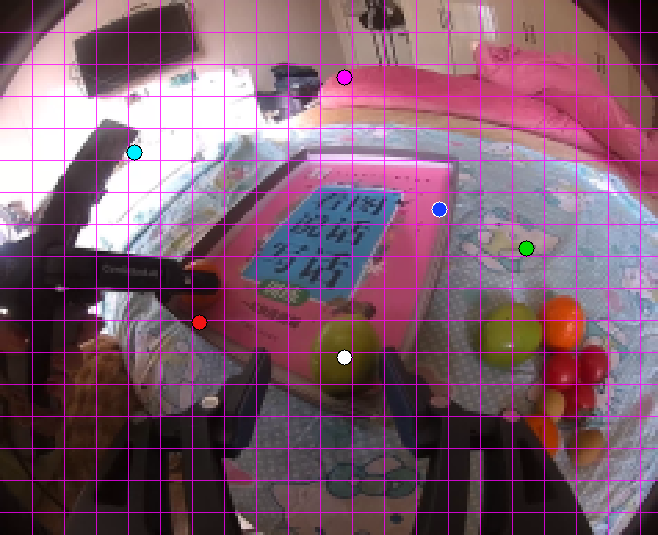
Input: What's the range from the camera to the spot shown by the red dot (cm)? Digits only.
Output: 20.8
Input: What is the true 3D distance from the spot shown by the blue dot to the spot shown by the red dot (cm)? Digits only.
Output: 25.9
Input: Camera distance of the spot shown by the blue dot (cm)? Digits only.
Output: 23.3
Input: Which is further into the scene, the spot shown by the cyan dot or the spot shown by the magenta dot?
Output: spot shown by the cyan dot
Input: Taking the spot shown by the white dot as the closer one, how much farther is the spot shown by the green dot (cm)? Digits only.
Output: 6.4
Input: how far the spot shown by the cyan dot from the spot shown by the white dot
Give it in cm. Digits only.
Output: 141.3
